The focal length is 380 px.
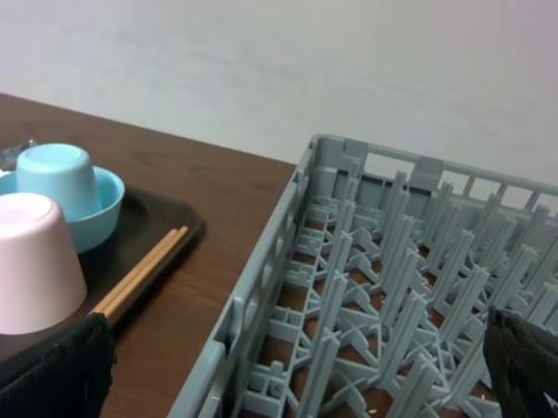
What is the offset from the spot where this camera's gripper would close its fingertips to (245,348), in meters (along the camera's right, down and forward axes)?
(-0.023, 0.050, 0.134)

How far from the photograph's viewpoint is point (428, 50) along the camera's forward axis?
502 mm

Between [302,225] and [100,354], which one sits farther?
[302,225]

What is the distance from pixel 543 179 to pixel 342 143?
0.320 meters

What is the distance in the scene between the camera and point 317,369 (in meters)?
0.210

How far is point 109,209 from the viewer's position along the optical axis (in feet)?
1.147

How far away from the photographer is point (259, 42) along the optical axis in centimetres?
55.7

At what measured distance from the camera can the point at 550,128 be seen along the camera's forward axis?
1.650 feet

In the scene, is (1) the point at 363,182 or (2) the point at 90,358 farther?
(1) the point at 363,182

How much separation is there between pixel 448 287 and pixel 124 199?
37.1 cm

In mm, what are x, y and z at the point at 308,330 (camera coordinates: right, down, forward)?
(24, 98, 305)

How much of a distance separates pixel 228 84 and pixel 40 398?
1.888 feet

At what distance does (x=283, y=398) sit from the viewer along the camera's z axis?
0.810 feet

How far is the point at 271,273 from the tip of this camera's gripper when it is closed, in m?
0.175

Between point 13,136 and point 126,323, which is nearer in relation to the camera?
point 126,323

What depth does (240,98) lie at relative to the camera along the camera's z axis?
0.602 meters

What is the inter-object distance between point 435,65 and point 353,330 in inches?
15.45

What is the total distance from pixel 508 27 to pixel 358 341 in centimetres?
44.3

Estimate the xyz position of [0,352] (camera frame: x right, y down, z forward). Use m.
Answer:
(-0.191, 0.098, 0.263)

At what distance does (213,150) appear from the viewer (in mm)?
628

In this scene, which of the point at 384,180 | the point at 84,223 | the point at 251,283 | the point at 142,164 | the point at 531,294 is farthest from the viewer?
the point at 142,164

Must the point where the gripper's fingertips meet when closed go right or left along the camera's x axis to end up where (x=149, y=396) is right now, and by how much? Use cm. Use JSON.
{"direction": "left", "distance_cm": 8.9}

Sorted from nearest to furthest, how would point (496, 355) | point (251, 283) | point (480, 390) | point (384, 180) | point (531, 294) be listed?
point (496, 355) → point (251, 283) → point (480, 390) → point (531, 294) → point (384, 180)

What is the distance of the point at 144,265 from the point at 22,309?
0.331ft

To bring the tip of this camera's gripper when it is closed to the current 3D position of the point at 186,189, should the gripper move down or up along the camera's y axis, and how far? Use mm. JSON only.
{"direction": "up", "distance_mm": 60}

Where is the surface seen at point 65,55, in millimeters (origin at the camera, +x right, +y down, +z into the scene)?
(-363, -263, 648)

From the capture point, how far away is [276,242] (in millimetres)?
273
